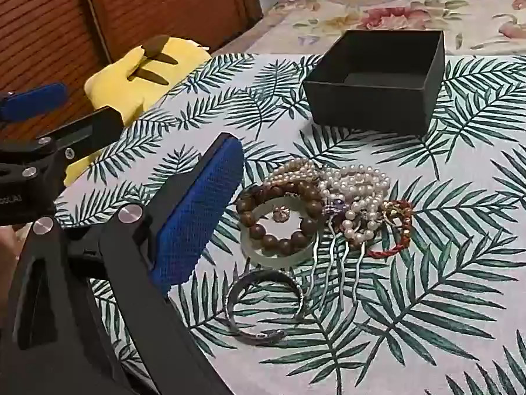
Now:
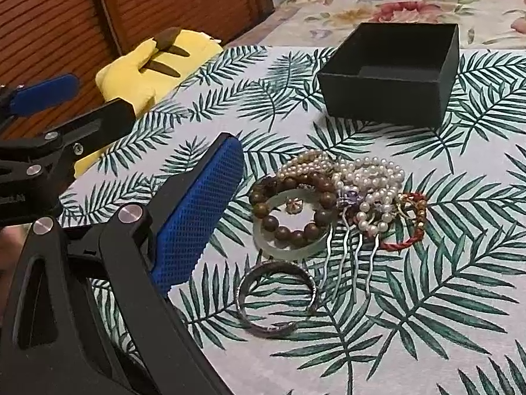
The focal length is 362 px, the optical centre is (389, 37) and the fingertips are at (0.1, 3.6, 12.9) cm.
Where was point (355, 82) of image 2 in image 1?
[341, 90]
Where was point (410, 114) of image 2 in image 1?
[395, 122]
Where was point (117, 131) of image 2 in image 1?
[107, 139]
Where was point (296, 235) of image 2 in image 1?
[283, 244]
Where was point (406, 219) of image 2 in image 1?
[392, 226]
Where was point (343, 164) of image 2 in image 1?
[329, 172]
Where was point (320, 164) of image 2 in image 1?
[306, 173]
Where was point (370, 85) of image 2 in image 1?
[356, 93]
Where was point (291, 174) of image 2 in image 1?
[278, 183]
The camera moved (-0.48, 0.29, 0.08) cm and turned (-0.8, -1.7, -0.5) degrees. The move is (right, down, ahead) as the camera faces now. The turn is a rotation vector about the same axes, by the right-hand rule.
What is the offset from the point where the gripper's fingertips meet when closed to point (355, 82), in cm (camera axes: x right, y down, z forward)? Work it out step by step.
Same point in image 1: (341, 90)
Lens distortion: small
Without the rotation = (341, 90) rotated by (0.8, 1.7, 0.5) degrees = (352, 84)
Shift in x = 352 - 355 = -3 px, too small to triangulate
Depth ≈ 35.3 cm
Right of the camera = (x - centre x) * depth / focal length = (355 - 389) * 35.3 / 362 = -3.3 cm
Down from the camera = (y - centre y) * depth / focal length = (82 - 37) * 35.3 / 362 = 4.4 cm
From the fingertips = (right, down, depth) - fingertips = (-3.3, 4.4, 35.3) - (0.1, 3.6, 12.9) = (-3.4, 0.8, 22.4) cm
Between the fingers? no
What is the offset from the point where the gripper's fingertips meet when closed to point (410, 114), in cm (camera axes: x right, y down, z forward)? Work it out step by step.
Same point in image 1: (395, 122)
Lens distortion: small
Without the rotation = (395, 122) rotated by (0.8, 1.7, 0.5) degrees = (405, 117)
Shift in x = 405 - 410 = -5 px, too small to triangulate
Depth ≈ 34.9 cm
Right of the camera ≈ 2.0 cm
Down from the camera ≈ 7.6 cm
From the fingertips = (right, down, depth) - fingertips = (2.0, 7.6, 34.9) - (0.1, 3.6, 12.9) = (1.9, 4.0, 22.0) cm
Between the fingers? no
